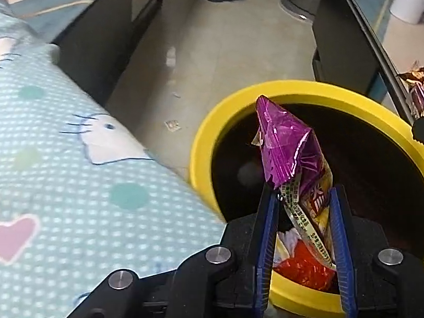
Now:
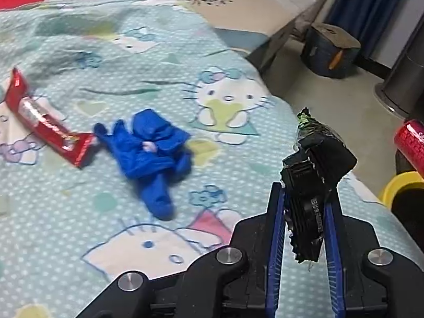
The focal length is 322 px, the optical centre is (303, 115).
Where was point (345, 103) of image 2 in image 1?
[248, 23]
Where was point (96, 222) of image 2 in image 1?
out of view
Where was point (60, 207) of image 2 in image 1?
out of view
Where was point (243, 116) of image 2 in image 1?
out of view
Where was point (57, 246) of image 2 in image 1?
out of view
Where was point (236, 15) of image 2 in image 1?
out of view
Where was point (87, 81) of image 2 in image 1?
out of view
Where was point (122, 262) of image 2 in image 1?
out of view
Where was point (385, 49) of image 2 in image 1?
out of view
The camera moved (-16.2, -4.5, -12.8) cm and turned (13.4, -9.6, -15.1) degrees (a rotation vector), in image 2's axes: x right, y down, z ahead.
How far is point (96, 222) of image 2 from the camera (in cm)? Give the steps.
Same point in image 1: out of view, so can't triangulate
Depth by eye ≈ 17.1 cm
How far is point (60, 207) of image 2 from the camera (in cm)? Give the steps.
Same point in image 1: out of view, so can't triangulate
Depth by eye ≈ 16.4 cm
